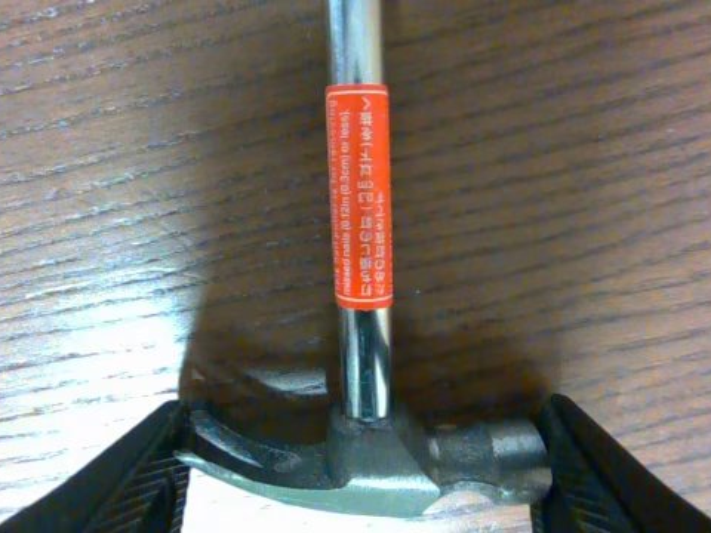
- depth from camera for the spot at (x=498, y=242)
[centimetres]
- Depth: 9.2 centimetres.
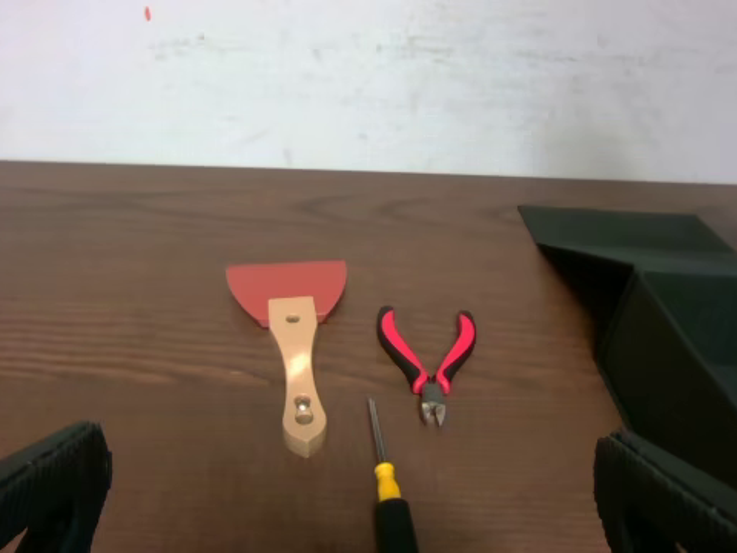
- depth from camera for the spot at (x=707, y=65)
[centimetres]
- Depth: 55.3 centimetres.
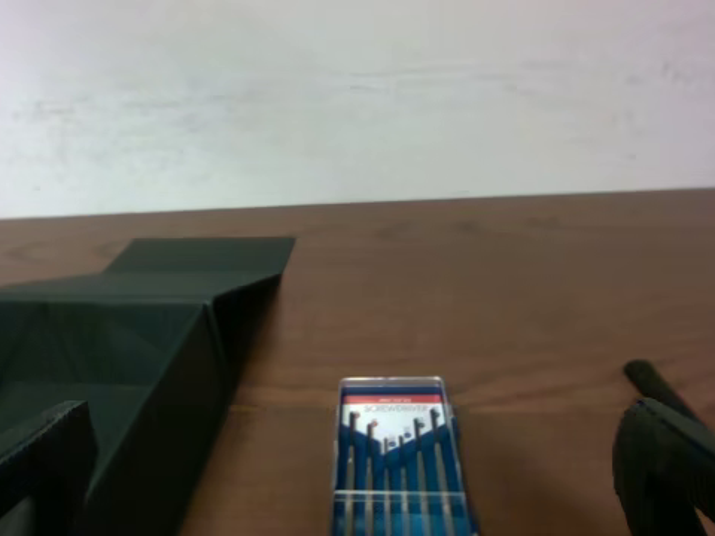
- depth from camera for the spot at (x=544, y=107)
[centimetres]
- Depth: 54.9 centimetres.
